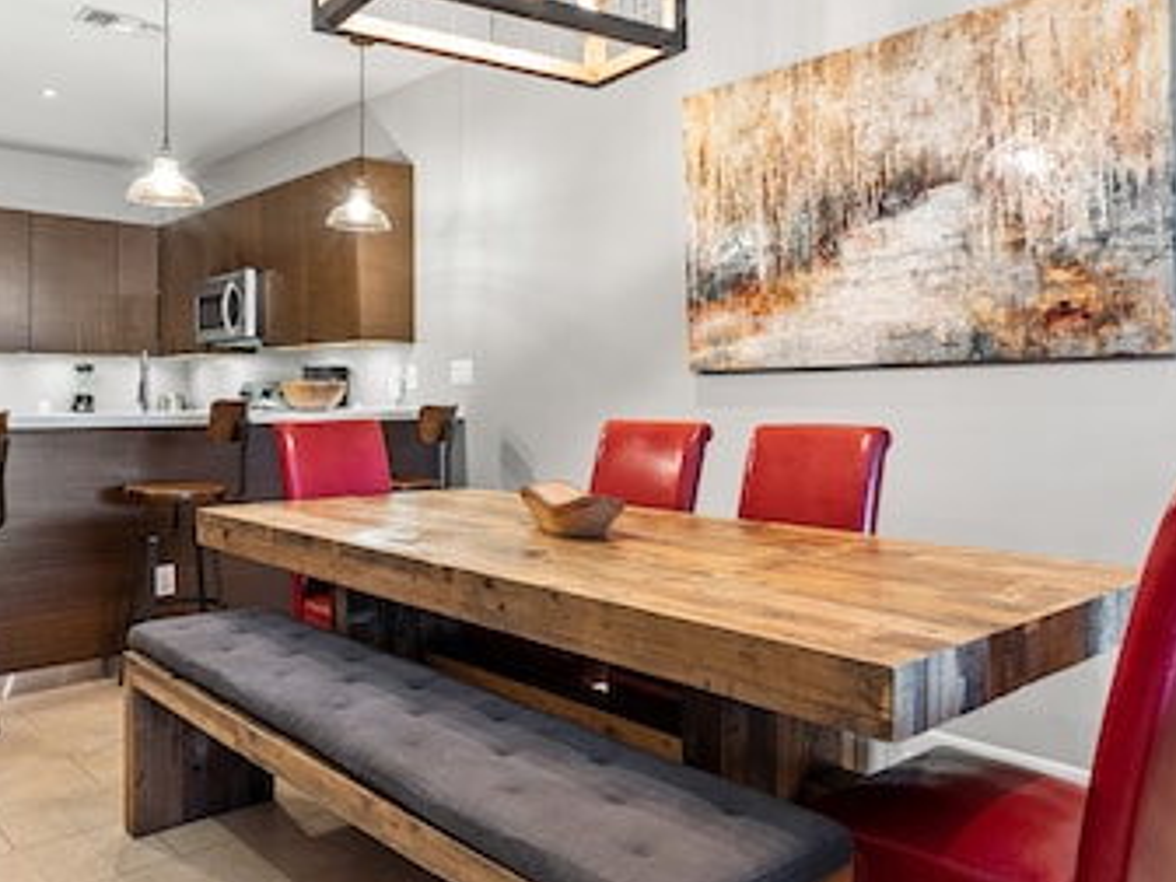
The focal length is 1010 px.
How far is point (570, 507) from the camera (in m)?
2.205
